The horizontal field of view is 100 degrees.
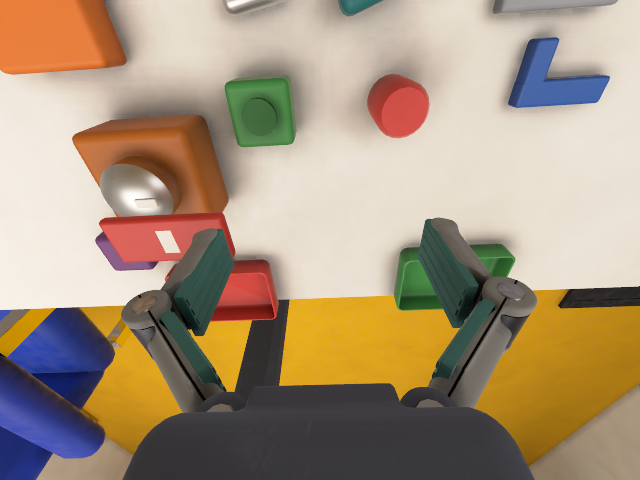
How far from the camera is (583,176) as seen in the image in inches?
12.02

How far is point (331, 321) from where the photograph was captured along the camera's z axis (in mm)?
1685

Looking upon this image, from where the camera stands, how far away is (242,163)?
0.298 meters

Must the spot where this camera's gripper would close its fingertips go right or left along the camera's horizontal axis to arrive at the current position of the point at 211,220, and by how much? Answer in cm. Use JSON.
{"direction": "left", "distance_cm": 6.9}

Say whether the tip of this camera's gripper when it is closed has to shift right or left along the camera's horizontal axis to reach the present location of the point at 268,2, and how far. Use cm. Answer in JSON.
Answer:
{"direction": "left", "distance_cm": 4.1}

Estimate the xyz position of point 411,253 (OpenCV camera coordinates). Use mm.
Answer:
(120, 18, 352)

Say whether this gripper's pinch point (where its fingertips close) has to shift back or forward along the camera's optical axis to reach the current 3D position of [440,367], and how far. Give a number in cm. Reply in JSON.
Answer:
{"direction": "back", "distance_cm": 6.4}

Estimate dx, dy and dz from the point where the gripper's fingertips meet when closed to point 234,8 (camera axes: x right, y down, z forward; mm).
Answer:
(-67, -177, 68)

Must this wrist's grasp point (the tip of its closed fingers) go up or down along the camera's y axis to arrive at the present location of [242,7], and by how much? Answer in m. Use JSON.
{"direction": "up", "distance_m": 0.178}

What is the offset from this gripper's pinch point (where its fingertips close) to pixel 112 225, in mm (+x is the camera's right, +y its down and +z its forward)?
(-132, -10, 33)

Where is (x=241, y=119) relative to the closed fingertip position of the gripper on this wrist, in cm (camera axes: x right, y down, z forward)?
(-7.1, -10.8, 10.1)

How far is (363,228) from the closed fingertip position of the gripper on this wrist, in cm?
22.0

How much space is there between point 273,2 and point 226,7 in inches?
1.41

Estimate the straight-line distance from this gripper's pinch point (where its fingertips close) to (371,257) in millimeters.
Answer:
253

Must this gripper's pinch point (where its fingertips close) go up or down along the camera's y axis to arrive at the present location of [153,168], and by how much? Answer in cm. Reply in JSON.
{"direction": "up", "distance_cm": 6.2}

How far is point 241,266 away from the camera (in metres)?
0.366

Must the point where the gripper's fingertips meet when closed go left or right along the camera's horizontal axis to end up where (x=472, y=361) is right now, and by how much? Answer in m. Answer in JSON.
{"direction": "right", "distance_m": 0.039}

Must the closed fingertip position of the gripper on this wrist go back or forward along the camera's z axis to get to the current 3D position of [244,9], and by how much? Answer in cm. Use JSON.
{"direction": "forward", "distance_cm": 7.0}
